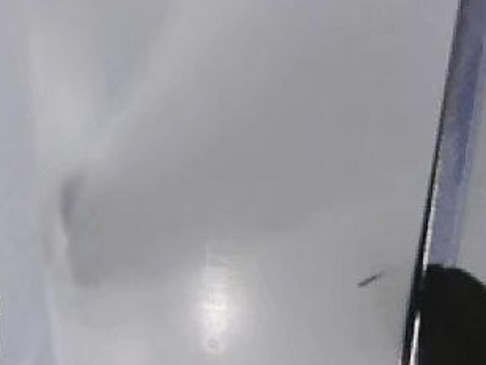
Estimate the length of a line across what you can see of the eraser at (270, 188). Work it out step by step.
Real span: about 6.1 cm
Endpoints: (40, 151), (424, 213)
Span in the image = sqrt((424 - 40)^2 + (213 - 151)^2) = 389 px
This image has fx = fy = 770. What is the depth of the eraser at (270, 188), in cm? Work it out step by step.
Distance from the camera = focal length * real span / span in the image = 770 * 6.1 / 389 = 12.1 cm
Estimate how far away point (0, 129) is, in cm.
16.1
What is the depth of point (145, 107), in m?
0.117
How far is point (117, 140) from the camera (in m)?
0.120
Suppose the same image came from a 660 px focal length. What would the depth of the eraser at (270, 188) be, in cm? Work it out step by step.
Distance from the camera = focal length * real span / span in the image = 660 * 6.1 / 389 = 10.3 cm
